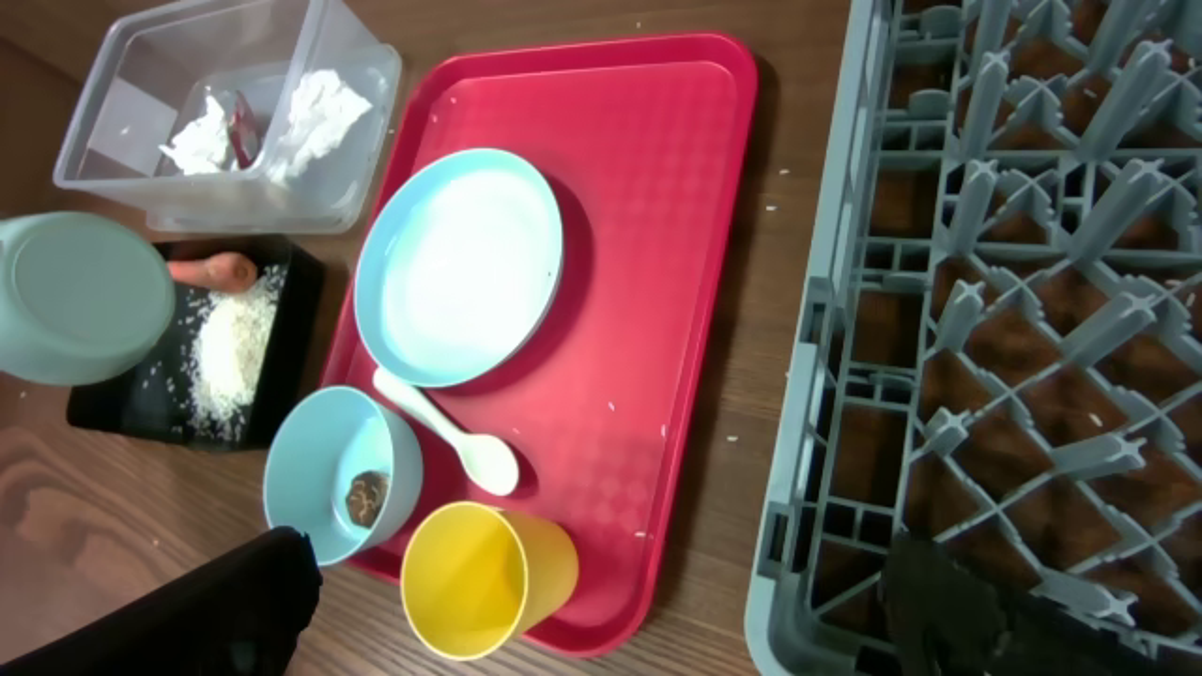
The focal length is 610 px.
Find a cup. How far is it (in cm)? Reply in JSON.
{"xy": [491, 569], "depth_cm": 36.0}
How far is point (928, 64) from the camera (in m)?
0.351
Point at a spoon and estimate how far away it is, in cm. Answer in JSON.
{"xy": [485, 453], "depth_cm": 40.2}
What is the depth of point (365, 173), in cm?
53.5
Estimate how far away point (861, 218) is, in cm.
31.5
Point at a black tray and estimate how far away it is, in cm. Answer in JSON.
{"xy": [119, 406], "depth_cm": 60.0}
